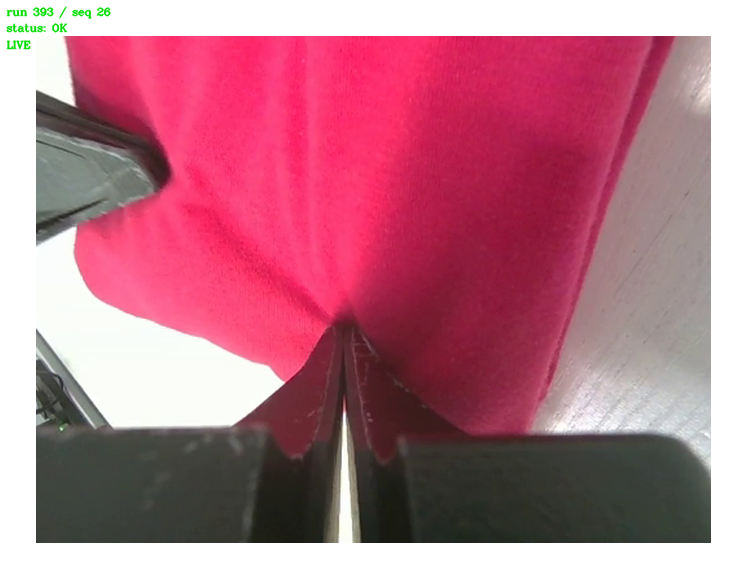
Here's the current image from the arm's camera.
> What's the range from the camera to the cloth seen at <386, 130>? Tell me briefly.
Somewhere near 11.9cm.
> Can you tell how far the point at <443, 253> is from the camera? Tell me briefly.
The depth is 12.7cm.
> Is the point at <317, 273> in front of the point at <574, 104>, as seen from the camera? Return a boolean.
false
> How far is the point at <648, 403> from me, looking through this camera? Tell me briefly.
11.8cm from the camera.
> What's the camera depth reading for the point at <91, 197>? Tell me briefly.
Looks like 15.2cm.
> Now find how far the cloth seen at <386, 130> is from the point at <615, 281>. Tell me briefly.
The distance is about 6.2cm.
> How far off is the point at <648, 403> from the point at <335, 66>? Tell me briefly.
Just about 10.7cm.
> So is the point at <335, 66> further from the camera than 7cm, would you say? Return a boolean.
true
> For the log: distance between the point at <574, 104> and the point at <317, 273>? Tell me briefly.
Roughly 8.1cm in a straight line.
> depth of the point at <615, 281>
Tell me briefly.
It's about 11.2cm away.
